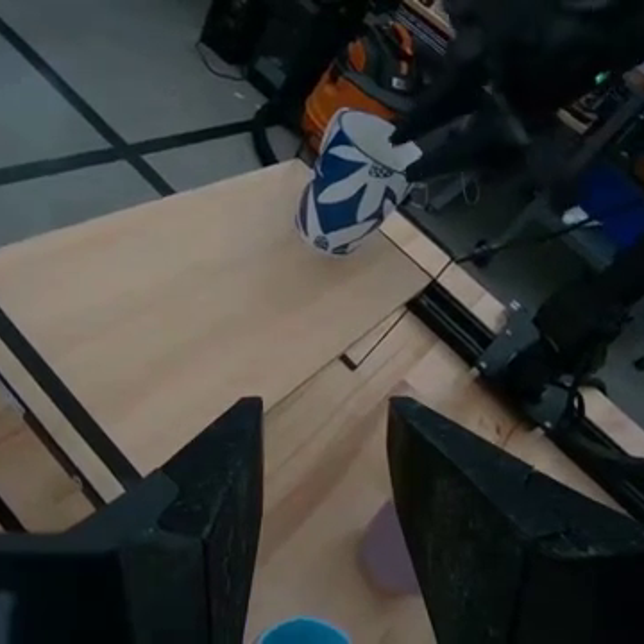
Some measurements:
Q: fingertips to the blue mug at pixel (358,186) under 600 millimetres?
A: yes
